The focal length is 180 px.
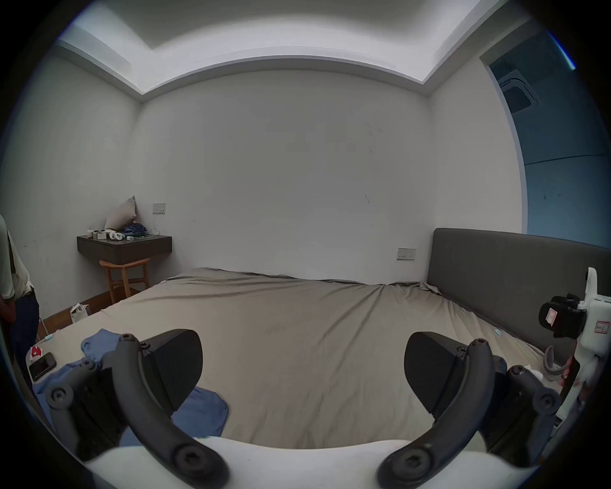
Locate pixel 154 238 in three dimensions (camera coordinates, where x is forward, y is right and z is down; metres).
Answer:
(1.137, -1.231, -0.056)

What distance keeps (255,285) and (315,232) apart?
56.8 centimetres

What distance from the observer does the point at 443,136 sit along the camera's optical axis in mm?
1108

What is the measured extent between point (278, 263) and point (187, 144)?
1.357 meters

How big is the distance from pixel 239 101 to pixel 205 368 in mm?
1831

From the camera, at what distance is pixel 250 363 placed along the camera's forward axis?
45.9 cm

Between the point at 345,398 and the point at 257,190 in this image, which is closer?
the point at 345,398

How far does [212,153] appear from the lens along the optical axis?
1.249 m

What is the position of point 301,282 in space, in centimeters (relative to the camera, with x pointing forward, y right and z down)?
(127.6, -2.9, 26.9)

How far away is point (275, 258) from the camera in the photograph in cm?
134.9

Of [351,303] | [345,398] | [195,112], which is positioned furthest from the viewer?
[195,112]

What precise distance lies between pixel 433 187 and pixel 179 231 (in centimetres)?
225.4

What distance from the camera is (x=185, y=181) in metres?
1.275

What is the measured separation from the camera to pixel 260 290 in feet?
3.444

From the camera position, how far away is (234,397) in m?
0.318

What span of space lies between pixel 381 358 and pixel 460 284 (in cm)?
90.2

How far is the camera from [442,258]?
116.3 centimetres

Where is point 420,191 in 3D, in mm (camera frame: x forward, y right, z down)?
(1279, 964, -451)

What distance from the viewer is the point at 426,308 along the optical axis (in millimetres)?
883

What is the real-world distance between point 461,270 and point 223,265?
1.780 m

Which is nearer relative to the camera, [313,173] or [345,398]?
[345,398]

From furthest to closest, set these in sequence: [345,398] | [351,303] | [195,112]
[195,112] → [351,303] → [345,398]
